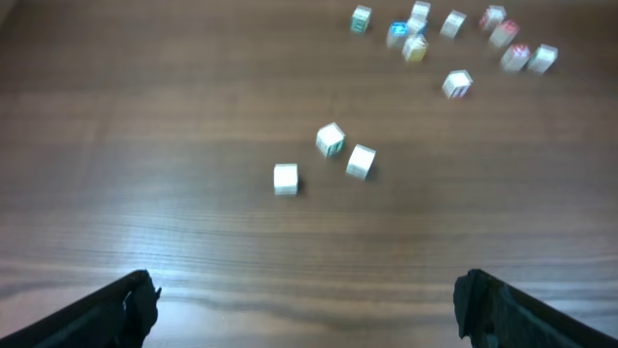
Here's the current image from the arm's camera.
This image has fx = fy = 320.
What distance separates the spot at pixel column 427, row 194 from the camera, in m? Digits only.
0.46
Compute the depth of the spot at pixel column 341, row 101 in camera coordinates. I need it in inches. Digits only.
21
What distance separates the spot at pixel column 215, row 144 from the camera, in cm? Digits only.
49
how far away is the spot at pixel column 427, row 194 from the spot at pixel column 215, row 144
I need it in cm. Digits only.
32
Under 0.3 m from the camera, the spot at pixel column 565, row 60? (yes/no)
No
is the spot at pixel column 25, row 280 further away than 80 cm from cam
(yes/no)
No
